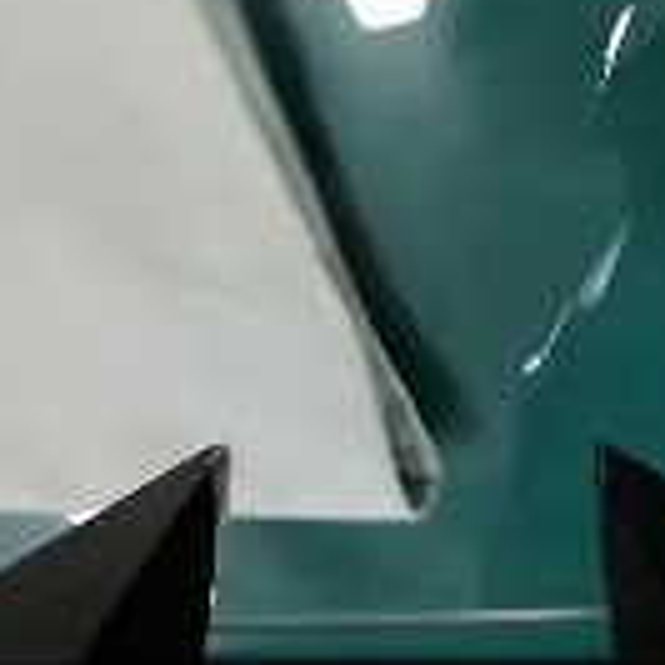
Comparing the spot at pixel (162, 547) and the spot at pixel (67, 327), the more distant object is the spot at pixel (67, 327).
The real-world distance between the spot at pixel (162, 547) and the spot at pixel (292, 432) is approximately 131 mm.
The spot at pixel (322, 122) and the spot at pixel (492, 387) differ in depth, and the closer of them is the spot at pixel (322, 122).
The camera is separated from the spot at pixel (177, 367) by 255 mm.
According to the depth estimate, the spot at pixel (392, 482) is 267 mm from the camera.
